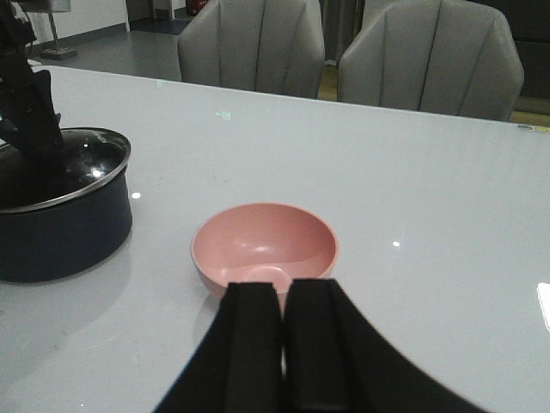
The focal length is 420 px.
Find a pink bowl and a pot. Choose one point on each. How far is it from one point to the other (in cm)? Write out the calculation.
Pink bowl: pixel (260, 243), depth ~ 44.3 cm
Pot: pixel (65, 215), depth ~ 38.6 cm
Offset across the image ~ 17.8 cm
Depth offset = 44.3 - 38.6 = 5.7 cm
Total distance = sqrt(offset across the image**2 + depth offset**2) = sqrt(17.8**2 + 5.7**2) = 18.7 cm
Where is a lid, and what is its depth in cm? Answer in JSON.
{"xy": [94, 157], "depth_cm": 44.8}
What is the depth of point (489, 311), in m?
0.40
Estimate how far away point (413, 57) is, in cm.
116.5
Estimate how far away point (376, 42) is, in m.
1.15
